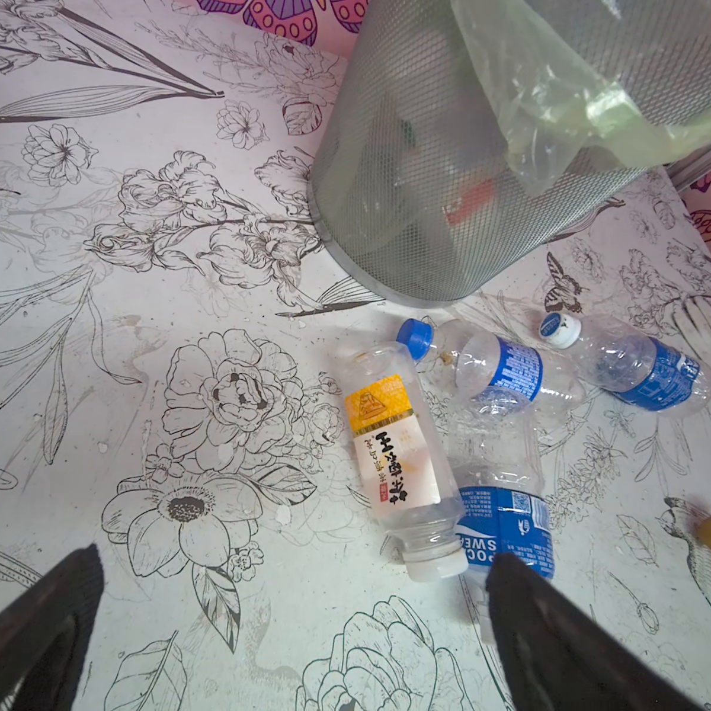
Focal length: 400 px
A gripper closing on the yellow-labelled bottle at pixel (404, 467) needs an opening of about 0.06 m.
